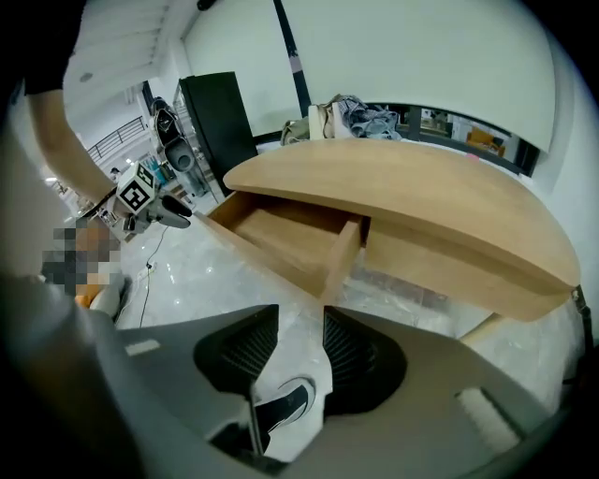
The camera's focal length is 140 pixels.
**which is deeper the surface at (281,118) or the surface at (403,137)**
the surface at (281,118)

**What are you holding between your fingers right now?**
I'm not holding anything; my fingers are open and empty.

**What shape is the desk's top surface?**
It is a long shape with rounded, curving edges.

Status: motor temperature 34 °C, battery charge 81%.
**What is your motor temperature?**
34 °C

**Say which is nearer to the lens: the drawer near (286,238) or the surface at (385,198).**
the surface at (385,198)

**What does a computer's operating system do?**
It manages the computer's hardware and lets other programs run on it.

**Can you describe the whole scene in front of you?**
I'm looking at a light wooden desk with a drawer pulled open, in a bright room with a pale floor and white panels behind the desk. On the left, a person's arm reaches in near another gripper that has a black-and-white marker on it. My own dark, ridged fingertips are at the bottom of the view.

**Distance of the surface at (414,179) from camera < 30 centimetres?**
yes

